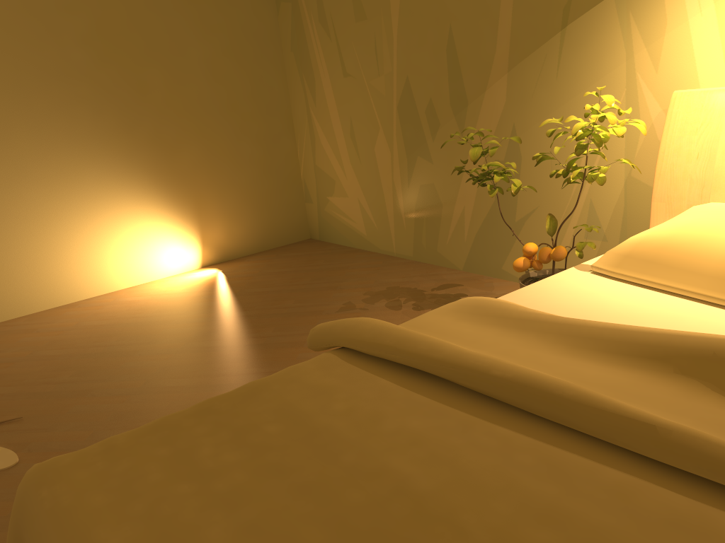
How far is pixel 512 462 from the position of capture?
3.33 feet

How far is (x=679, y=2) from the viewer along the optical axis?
7.32 ft

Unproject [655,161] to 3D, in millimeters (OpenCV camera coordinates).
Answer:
(1145, -430, 2450)

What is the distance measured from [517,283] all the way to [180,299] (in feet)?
6.20

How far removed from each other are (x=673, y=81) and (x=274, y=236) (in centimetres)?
293

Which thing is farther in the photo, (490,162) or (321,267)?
(321,267)

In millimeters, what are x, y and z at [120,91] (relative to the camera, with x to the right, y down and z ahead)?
(-1470, -1095, 3817)

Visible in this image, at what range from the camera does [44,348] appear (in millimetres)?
3100

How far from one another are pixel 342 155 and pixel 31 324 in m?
2.12

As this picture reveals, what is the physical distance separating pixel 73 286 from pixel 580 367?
3.36 meters

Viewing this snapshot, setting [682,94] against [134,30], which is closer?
[682,94]

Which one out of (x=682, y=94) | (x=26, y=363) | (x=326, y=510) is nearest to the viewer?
(x=326, y=510)

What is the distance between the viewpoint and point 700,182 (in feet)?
7.08

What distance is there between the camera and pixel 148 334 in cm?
311

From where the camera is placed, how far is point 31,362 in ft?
9.62

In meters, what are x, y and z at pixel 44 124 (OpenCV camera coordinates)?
(-1.83, -0.85, 3.60)

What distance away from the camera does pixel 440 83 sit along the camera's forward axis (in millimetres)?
3272

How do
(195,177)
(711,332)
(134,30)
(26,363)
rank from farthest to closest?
(195,177), (134,30), (26,363), (711,332)

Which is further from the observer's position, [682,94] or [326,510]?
[682,94]

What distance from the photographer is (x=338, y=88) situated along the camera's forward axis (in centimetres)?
399

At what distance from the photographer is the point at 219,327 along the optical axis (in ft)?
10.1

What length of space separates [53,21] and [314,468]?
346 centimetres

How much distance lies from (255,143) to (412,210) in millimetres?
1353
